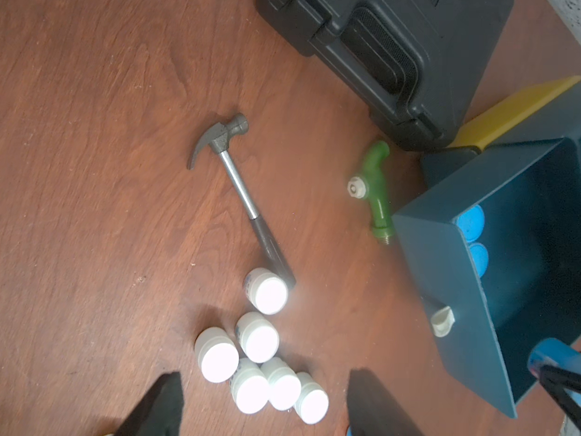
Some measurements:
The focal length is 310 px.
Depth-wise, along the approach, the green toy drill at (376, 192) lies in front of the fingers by 0.246 m.
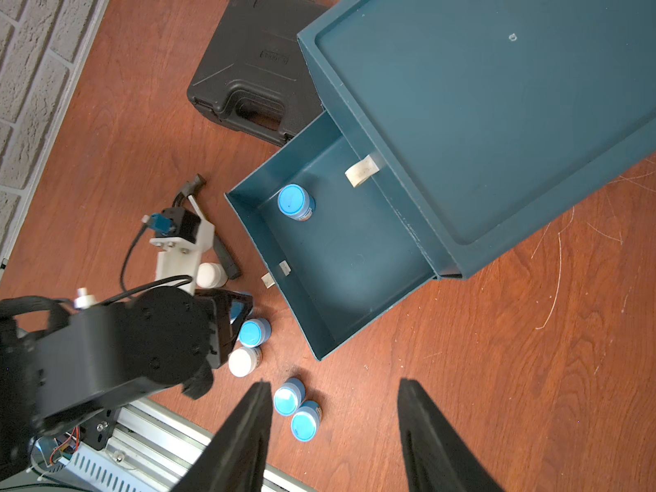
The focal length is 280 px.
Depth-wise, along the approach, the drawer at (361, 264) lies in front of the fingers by 0.223 m.
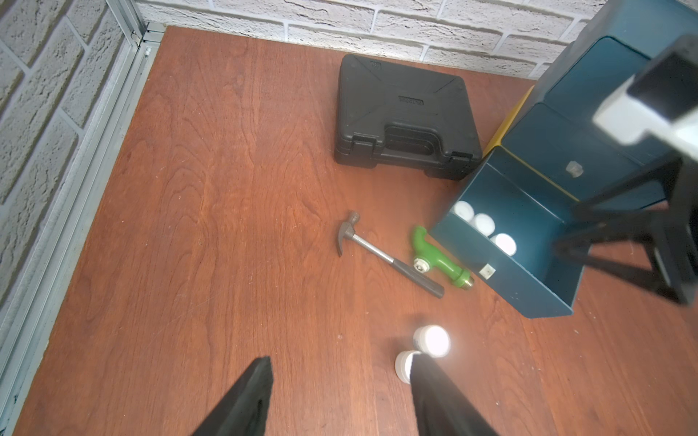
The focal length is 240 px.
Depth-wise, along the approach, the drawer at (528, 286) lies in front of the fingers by 0.185 m.
